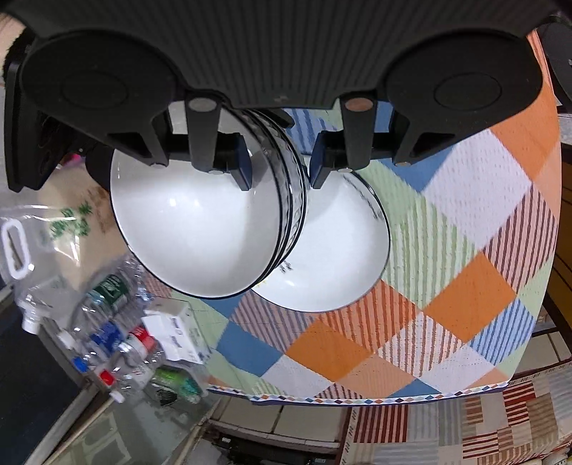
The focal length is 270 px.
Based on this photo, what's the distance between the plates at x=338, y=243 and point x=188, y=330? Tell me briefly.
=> approx 0.34 m
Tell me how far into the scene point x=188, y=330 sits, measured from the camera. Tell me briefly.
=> Close to 0.47 m.
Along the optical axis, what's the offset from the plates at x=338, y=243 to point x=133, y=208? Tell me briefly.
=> Around -0.16 m, I think.
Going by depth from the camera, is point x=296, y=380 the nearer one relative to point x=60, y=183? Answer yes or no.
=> No.
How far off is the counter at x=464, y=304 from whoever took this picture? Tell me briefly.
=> Its depth is about 0.33 m.
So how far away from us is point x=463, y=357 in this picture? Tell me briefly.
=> About 0.37 m.
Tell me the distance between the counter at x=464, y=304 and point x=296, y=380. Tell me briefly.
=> roughly 0.37 m
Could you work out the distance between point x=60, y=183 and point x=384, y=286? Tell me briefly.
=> roughly 0.53 m
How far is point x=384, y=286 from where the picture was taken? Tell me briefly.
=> 0.35 m from the camera.
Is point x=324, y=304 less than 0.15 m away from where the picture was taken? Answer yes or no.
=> No.
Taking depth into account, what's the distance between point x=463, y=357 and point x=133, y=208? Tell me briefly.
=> Best guess: 0.53 m.
